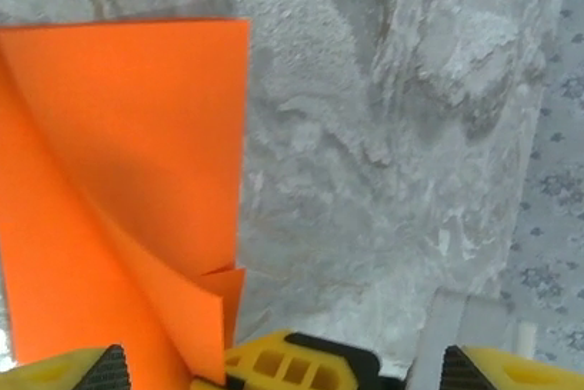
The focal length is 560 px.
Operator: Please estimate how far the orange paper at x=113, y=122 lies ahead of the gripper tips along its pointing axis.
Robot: 4 inches forward.
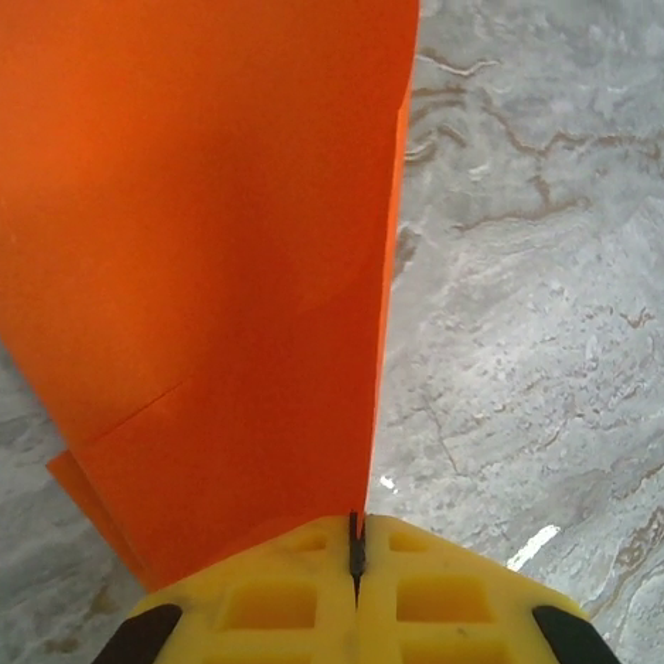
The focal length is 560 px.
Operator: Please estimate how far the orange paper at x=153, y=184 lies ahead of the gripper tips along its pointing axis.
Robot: 1 inch forward.
